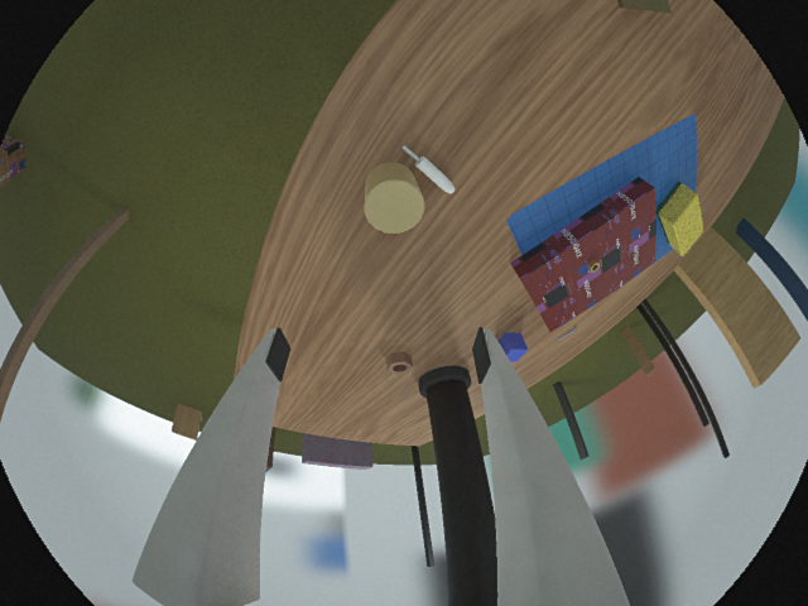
How far am I from the sponge @ (681,217), measured at the fingertips? (Unit: mm) Leave out the unit. -> 385
fingertips to the plug @ (431,171), forward component along the gripper's pointing direction only? (Unit: mm) Leave out the unit. -> 141
How far across, left or right, is the cube @ (513,346) from the jaws? (Unit: mm) -> right: 164
to reach the plug @ (431,171) do the jaws go right? Reply YES or NO. -> YES.
Do you know how far the fingertips are from the book @ (583,241)? (Unit: mm) Leave out the unit. -> 243
